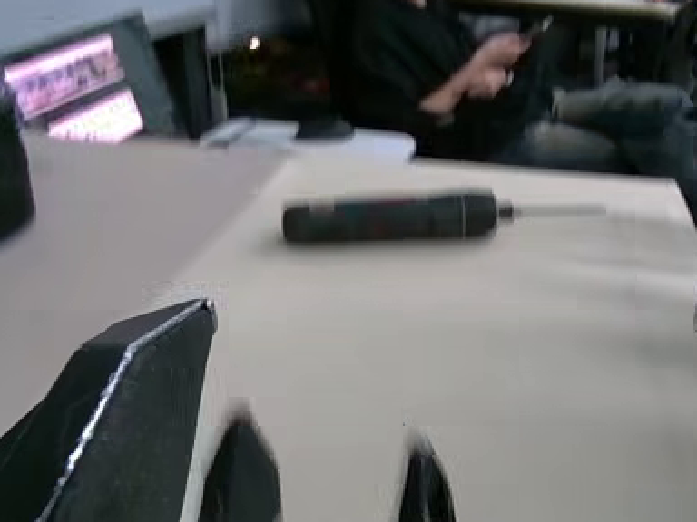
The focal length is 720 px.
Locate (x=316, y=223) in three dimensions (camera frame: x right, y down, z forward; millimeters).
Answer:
(-24, -29, 569)

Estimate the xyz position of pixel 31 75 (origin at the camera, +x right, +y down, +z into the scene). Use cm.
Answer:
(-39.9, -23.5, 93.6)

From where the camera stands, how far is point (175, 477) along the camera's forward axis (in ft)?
0.285

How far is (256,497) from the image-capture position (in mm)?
203

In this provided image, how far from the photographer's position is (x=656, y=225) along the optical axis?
24.28 inches

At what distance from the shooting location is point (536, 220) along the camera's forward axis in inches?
24.49

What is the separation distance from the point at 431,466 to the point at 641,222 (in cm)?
51.7

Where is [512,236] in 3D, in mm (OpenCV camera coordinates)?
(139, -21, 595)

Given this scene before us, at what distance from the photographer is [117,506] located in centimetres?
7.1

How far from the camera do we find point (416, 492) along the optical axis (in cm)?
16.9

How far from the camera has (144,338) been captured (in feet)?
0.271

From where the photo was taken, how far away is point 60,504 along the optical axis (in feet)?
0.203

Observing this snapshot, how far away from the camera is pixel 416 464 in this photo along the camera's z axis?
0.173m
